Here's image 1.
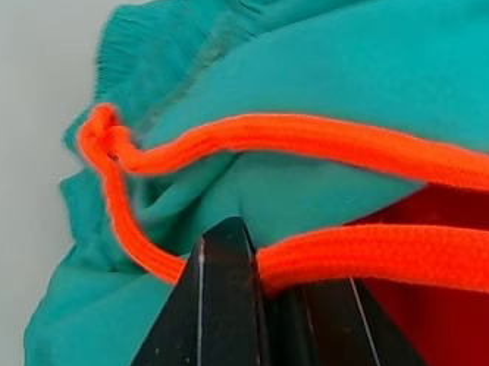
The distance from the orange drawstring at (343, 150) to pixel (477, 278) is 2.6 cm.
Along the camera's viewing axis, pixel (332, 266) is 7.2 cm out.
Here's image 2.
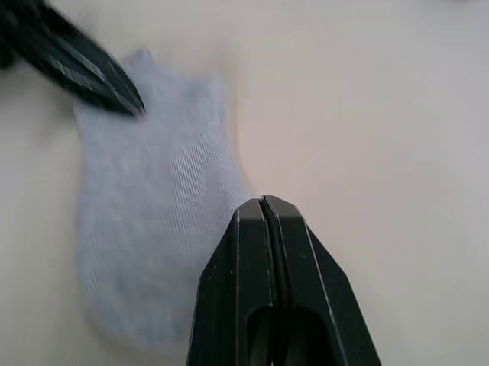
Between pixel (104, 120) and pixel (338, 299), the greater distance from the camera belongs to pixel (104, 120).
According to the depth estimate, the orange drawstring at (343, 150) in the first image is 8.2 cm from the camera.
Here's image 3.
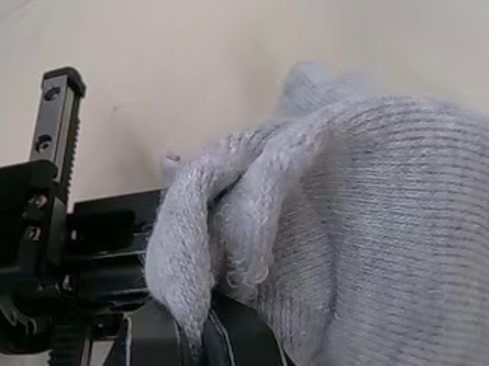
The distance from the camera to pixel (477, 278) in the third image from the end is 6.6 cm.
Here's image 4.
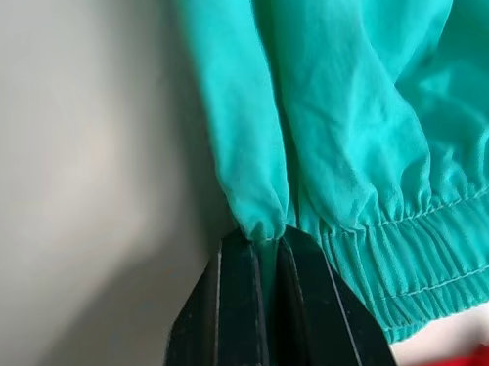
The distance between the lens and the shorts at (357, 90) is 9.4 cm.
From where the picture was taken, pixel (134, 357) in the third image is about 6.9 cm away.
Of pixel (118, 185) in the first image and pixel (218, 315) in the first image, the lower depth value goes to pixel (218, 315) in the first image.
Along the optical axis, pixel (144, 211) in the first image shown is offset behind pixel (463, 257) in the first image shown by 5.7 cm.
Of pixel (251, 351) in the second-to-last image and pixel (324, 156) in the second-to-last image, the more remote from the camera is pixel (324, 156) in the second-to-last image.
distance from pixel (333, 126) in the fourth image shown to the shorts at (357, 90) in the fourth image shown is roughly 1.1 cm
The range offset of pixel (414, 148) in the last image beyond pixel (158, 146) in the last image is 2.1 cm.
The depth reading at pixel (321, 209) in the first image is 8.4 cm.
